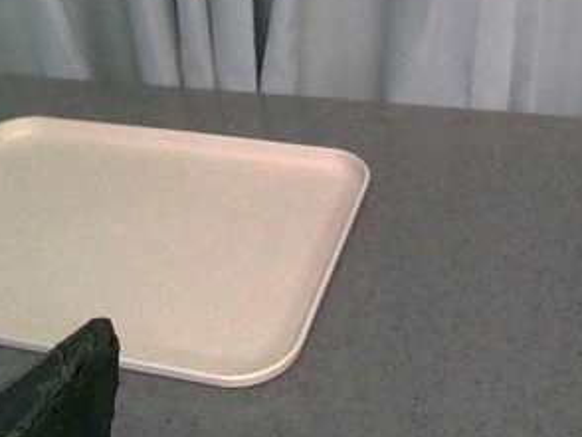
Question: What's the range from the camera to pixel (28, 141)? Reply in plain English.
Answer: Maybe 25.8 inches.

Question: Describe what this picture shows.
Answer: An empty pale beige tray with rounded corners lies on a speckled grey surface in front of light curtain-like fabric, with a dark pointed object poking in at the lower left.

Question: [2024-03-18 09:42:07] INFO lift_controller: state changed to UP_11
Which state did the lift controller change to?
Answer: The lift controller changed to state UP_11.

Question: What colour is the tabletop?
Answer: The tabletop is grey with darker speckles.

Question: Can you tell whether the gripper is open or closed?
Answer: No, not from this view

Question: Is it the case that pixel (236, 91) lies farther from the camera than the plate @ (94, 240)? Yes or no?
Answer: Yes

